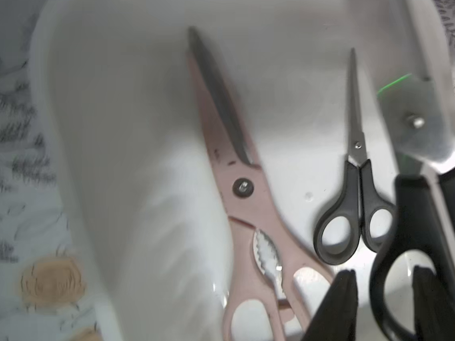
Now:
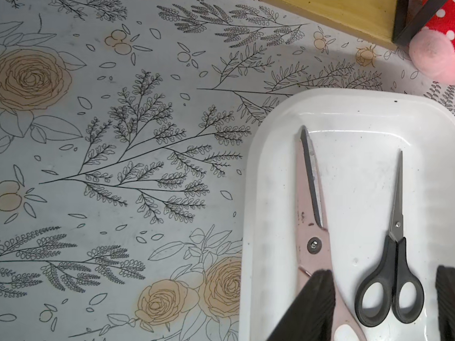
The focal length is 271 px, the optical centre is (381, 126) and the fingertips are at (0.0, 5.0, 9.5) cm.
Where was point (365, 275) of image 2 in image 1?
[323, 211]
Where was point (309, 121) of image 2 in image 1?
[196, 18]
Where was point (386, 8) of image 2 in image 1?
out of view
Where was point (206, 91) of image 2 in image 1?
out of view
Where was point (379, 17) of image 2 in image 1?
out of view
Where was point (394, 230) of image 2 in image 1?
[354, 153]
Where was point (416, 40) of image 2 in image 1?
out of view
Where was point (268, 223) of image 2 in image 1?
[171, 169]
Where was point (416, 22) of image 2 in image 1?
out of view
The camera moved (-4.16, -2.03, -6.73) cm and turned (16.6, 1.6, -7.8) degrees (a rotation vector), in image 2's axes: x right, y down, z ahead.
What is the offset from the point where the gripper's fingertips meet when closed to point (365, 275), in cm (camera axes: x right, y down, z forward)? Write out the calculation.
Match in image 1: (323, 211)
Lens distortion: small
With the camera's turn undone = (323, 211) rotated by (-16.6, -1.6, 7.8) degrees = (287, 298)
Parallax in x = 287 − 365 = -78 px
Pixels from centre = 287 − 381 = -94 px
Depth = (focal length × move right − pixels from centre × move ahead) ÷ parallax = (271 × (-4.16) − (-94) × (-6.73)) ÷ (-78) = (-1127.36 − 632.62) ÷ (-78) = -1759.98 ÷ (-78) = 22.6 cm
Right of the camera ≈ -1.3 cm
Down from the camera ≈ 11.7 cm
Offset = (right, down, depth) − fingertips = (-1.3, 11.7, 22.6) − (0.0, 5.0, 9.5) = (-1.3, 6.7, 13.1) cm
Would the fingertips close on that exact spot? no
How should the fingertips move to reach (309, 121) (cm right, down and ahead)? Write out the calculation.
Match in image 1: (196, 18)
Lens distortion: small
With the camera's turn undone = (196, 18) rotated by (-16.6, -1.6, 7.8) degrees = (210, 78)
Parallax in x = 210 − 309 = -99 px
Pixels from centre = 210 − 381 = -171 px
Depth = (focal length × move right − pixels from centre × move ahead) ÷ parallax = (271 × (-4.16) − (-171) × (-6.73)) ÷ (-99) = (-1127.36 − 1150.83) ÷ (-99) = -2278.19 ÷ (-99) = 23.0 cm
Right of the camera = (x − centre x) × depth ÷ focal length = (309 − 381) × 23.0 ÷ 271 = -6.1 cm
Down from the camera = (y − centre y) × depth ÷ focal length = (121 − 126) × 23.0 ÷ 271 = -0.4 cm
Offset = (right, down, depth) − fingertips = (-6.1, -0.4, 23.0) − (0.0, 5.0, 9.5) = (-6.1, -5.4, 13.5) cm
Would the fingertips close on that exact spot? no
